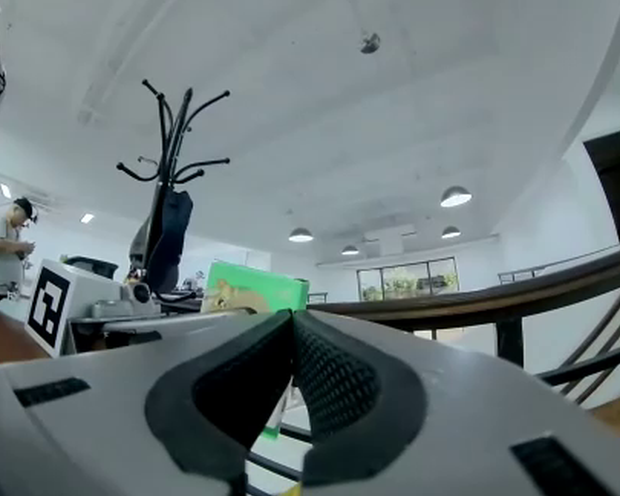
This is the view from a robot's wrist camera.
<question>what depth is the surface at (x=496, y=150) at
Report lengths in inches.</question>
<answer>155.0 inches</answer>
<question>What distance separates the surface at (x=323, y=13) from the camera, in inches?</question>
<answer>66.3 inches</answer>
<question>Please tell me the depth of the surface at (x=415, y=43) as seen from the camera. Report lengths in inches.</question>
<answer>80.3 inches</answer>
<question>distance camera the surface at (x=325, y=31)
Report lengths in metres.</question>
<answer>1.904 metres</answer>
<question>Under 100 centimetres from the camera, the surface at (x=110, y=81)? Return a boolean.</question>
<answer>false</answer>
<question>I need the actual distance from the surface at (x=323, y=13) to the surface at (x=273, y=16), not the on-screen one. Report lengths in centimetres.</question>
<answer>56.5 centimetres</answer>
